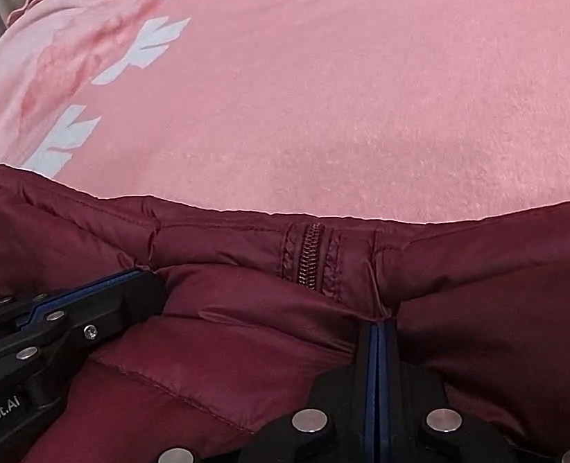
The pink blanket at pixel (451, 77) appears at a camera distance of 19.1 centimetres.
The zipper at pixel (309, 260) appears at a camera distance of 13.1 centimetres.
The depth of the point at (462, 241) is 10.9 centimetres.
Of the point at (253, 207) and the point at (67, 14), the camera is closer to the point at (253, 207).
The segment joining the zipper at pixel (309, 260) and the pink blanket at pixel (451, 77) has a length of 12.8 centimetres.
Seen from the camera, of the point at (32, 101) and the point at (98, 108) the further one is the point at (32, 101).
Relative to the camera, the point at (322, 129) is deeper than the point at (514, 100) by 4.2 centimetres.
